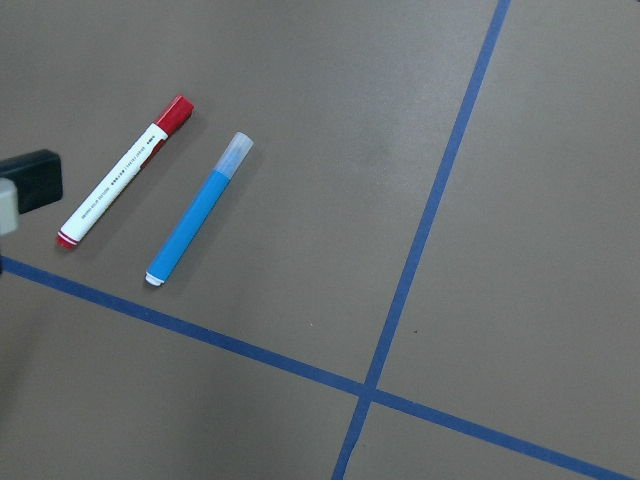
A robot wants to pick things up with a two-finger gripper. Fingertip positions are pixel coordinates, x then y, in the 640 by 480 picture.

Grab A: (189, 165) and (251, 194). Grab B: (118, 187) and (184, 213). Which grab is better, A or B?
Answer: A

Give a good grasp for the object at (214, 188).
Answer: [[181, 197], [222, 221]]

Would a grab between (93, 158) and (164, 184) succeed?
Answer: Yes

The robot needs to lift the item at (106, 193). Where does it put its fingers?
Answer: [[109, 157], [147, 186]]

